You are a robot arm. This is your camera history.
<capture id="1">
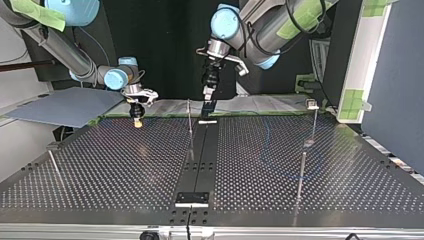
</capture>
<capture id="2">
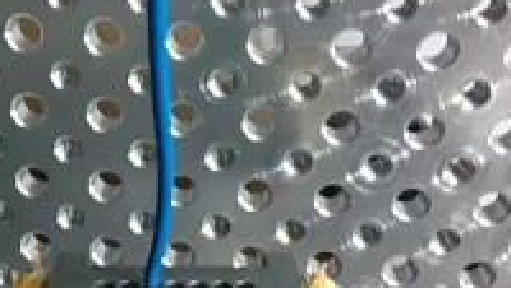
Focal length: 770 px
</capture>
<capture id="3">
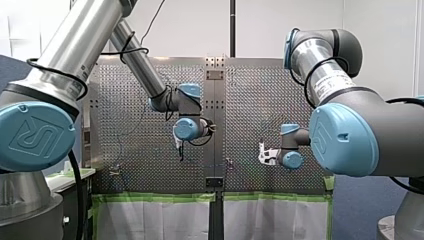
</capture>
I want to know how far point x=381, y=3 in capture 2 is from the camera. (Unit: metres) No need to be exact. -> 0.19 m
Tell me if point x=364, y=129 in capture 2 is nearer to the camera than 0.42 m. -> yes
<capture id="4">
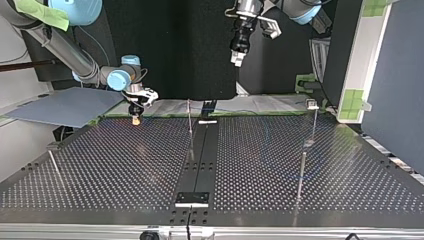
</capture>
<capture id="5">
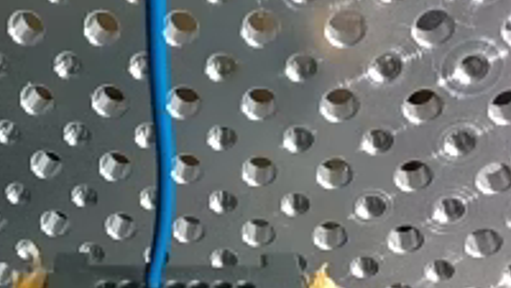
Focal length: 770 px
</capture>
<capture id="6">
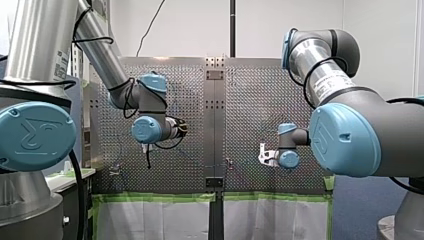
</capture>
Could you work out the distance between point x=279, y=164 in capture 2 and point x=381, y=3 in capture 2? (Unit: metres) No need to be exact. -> 0.05 m
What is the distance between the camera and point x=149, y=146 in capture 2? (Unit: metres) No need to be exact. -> 0.20 m
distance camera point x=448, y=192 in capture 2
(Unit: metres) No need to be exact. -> 0.21 m
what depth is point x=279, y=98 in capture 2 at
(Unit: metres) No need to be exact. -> 0.20 m
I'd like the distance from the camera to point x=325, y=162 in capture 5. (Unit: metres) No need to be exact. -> 0.21 m
